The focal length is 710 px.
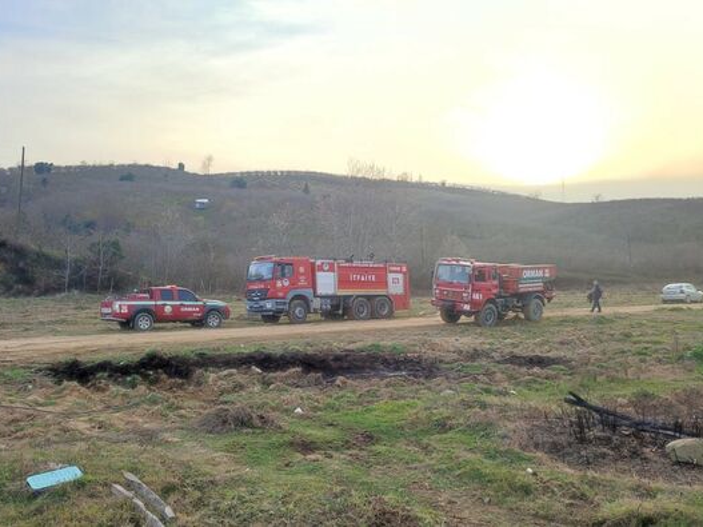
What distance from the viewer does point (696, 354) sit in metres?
19.4

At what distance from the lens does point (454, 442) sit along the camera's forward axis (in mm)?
9974

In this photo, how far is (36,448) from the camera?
9.15 metres

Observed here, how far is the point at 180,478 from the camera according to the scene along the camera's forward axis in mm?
7929

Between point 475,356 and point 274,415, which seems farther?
point 475,356

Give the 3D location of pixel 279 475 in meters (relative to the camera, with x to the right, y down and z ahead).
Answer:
(-0.84, 2.46, 8.25)

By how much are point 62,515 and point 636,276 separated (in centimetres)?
7928

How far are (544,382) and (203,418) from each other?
7823 mm

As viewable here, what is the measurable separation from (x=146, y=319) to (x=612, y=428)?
20176 mm

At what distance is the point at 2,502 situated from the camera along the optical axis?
748cm

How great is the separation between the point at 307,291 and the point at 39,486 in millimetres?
23473

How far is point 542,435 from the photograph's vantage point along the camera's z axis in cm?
1020

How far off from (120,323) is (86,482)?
794 inches

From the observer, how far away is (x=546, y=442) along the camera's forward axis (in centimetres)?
987

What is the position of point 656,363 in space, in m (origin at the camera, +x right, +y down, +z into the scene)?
(7.74, 2.54, 18.32)

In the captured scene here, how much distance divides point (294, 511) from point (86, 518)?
2048 millimetres

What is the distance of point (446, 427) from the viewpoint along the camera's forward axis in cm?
1072

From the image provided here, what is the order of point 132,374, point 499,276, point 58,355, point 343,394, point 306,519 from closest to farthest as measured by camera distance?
point 306,519
point 343,394
point 132,374
point 58,355
point 499,276

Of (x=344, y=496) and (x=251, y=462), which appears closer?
(x=344, y=496)

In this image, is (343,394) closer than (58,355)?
Yes

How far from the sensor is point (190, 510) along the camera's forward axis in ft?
23.8

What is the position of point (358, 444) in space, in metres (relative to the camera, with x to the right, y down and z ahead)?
(0.09, 2.51, 9.87)

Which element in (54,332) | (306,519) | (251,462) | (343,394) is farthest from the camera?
(54,332)
